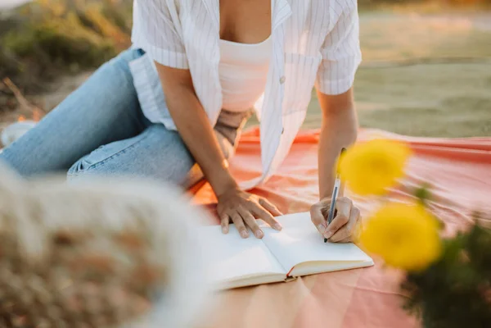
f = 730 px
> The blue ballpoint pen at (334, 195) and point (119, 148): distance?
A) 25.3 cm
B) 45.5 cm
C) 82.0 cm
B) 45.5 cm
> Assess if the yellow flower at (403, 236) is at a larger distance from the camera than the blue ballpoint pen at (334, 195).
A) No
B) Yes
A) No
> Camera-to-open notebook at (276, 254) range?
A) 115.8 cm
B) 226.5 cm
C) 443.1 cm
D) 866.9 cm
A) 115.8 cm
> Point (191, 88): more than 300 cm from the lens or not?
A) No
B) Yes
A) No
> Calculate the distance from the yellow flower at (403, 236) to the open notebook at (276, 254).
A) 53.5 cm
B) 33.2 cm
A) 53.5 cm
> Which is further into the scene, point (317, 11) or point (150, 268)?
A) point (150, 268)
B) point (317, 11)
B) point (317, 11)
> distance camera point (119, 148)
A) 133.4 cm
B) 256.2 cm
A) 133.4 cm
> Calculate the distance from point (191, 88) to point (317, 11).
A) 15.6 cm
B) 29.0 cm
B) 29.0 cm
